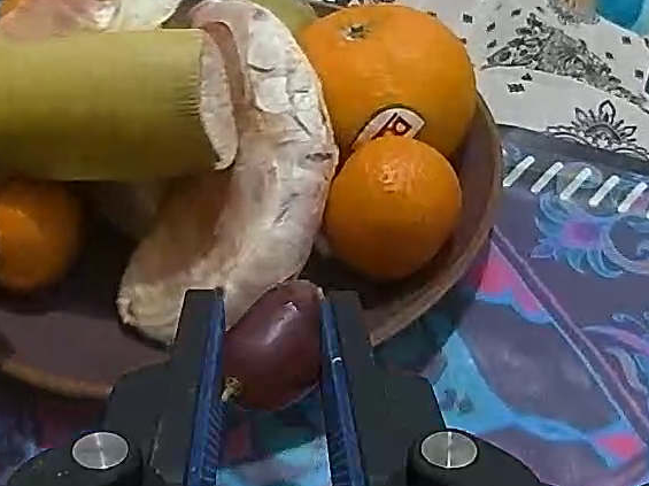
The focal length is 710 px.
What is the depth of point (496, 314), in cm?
18.8
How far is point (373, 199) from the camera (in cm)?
17.2
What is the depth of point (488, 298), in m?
0.19
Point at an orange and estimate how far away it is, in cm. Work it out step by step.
Pixel: (394, 198)
Edge pixels: (351, 267), (432, 146)
Apparent size = sqrt((432 - 351)^2 + (267 - 146)^2) = 146 px
Physical size ≈ 3.6 cm
Depth = focal length * physical size / apparent size = 710 * 3.6 / 146 = 17.5 cm
